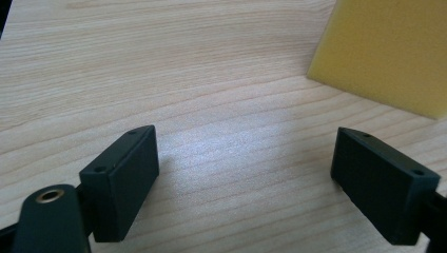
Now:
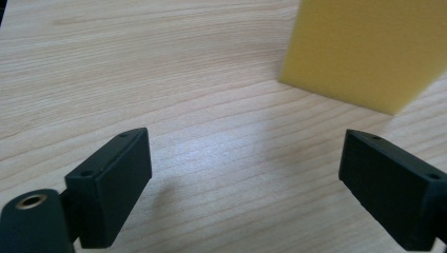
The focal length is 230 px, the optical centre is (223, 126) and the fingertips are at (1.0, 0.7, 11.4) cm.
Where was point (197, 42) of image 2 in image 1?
[218, 32]
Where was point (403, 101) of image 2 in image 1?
out of view
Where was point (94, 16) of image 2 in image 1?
[108, 1]
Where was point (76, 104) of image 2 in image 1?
[88, 94]
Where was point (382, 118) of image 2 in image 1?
[423, 122]
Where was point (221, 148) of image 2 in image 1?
[244, 147]
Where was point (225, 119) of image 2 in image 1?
[248, 117]
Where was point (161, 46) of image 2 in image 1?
[180, 35]
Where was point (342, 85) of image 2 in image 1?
[380, 85]
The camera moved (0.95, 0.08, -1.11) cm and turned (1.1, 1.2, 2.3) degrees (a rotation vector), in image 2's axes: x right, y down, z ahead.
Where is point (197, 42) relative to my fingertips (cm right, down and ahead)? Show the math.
In image 1: (218, 32)
Lens distortion: small
Without the rotation = (218, 32) rotated by (-1.1, -1.2, -2.3) degrees = (210, 37)
Shift in x = 210 - 197 = 13 px
Pixels from centre = 210 - 223 = -13 px
Depth = (focal length * move right - pixels from centre * move ahead) / shift = (230 * 0.95 - (-13) * (-1.11)) / 13 = (218.5 - 14.43) / 13 = 204.07 / 13 = 15.7 cm
Right of the camera = (x - centre x) * depth / focal length = (197 - 223) * 15.7 / 230 = -1.8 cm
Down from the camera = (y - centre y) * depth / focal length = (42 - 126) * 15.7 / 230 = -5.7 cm
From the fingertips = (right, down, depth) - fingertips = (-1.8, -5.7, 15.7) - (1.0, 0.7, 11.4) = (-2.8, -6.4, 4.3) cm
Would the fingertips close on that exact spot? no
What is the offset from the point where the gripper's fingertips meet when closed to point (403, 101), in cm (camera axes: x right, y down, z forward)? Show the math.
In image 1: out of view, so can't triangulate
Estimated depth ~ 12.0 cm
Right of the camera = (x - centre x) * depth / focal length = (403 - 223) * 12.0 / 230 = 9.4 cm
Down from the camera = (y - centre y) * depth / focal length = (101 - 126) * 12.0 / 230 = -1.3 cm
From the fingertips = (right, down, depth) - fingertips = (9.4, -1.3, 12.0) - (1.0, 0.7, 11.4) = (8.4, -2.0, 0.6) cm
Would the fingertips close on that exact spot? no
